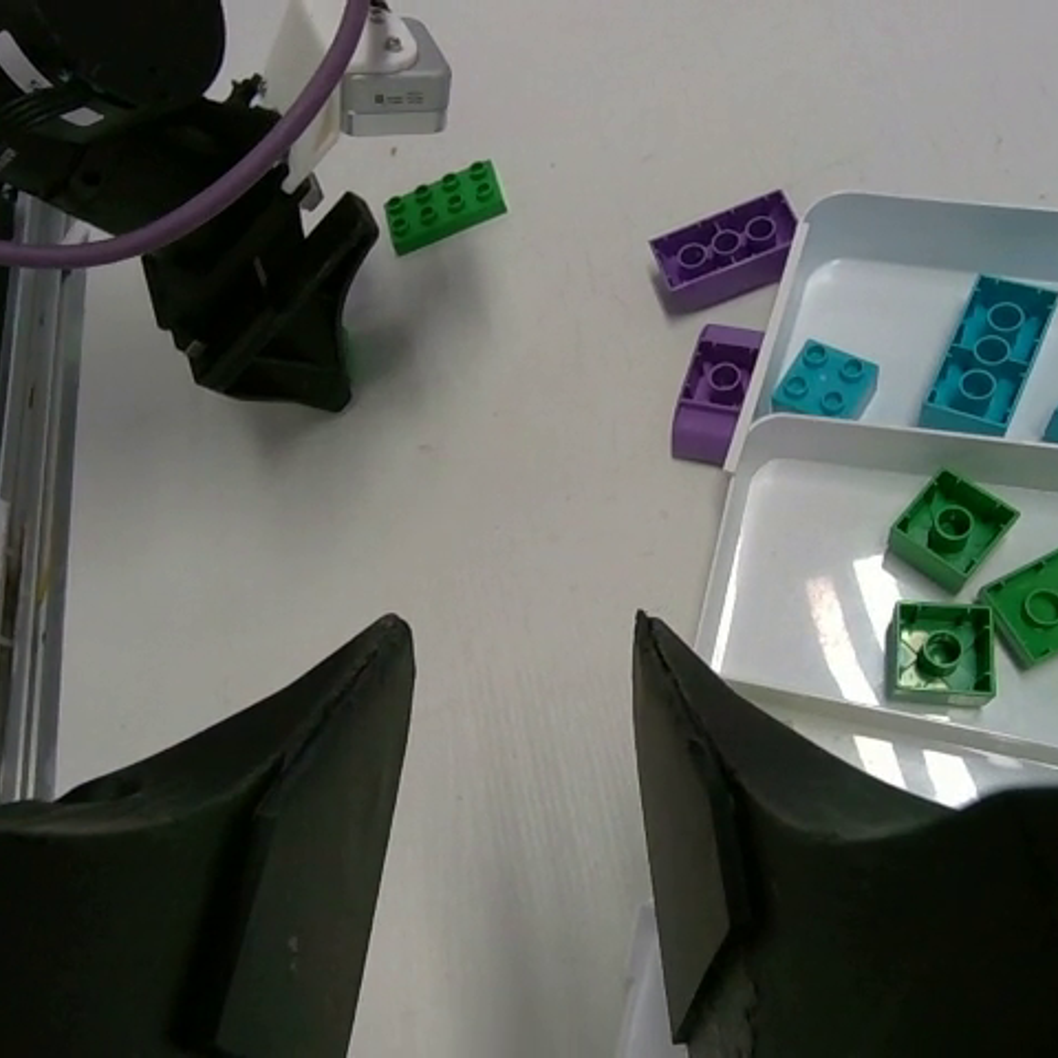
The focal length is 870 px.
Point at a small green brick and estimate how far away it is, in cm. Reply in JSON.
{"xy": [448, 208], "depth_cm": 45.3}
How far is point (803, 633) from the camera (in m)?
0.331
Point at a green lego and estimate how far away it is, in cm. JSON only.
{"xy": [957, 523], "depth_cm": 31.5}
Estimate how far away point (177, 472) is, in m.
0.450
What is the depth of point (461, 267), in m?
0.449
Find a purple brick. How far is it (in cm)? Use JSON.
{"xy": [726, 254], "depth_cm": 38.2}
